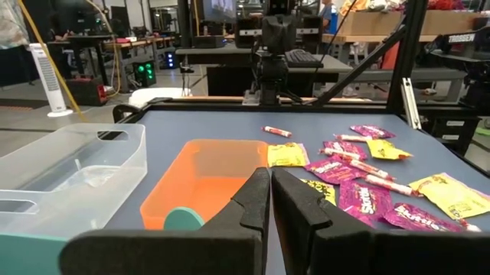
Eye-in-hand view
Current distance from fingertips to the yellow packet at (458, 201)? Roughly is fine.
Approx. 15 inches.
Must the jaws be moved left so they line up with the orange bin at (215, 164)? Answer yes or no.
Yes.
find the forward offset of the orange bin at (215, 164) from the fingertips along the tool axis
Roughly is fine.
Approx. 11 inches.
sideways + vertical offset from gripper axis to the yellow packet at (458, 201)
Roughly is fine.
11 inches to the right, 6 inches down.
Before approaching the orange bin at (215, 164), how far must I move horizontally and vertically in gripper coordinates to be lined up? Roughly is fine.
2 inches to the left, 5 inches down.
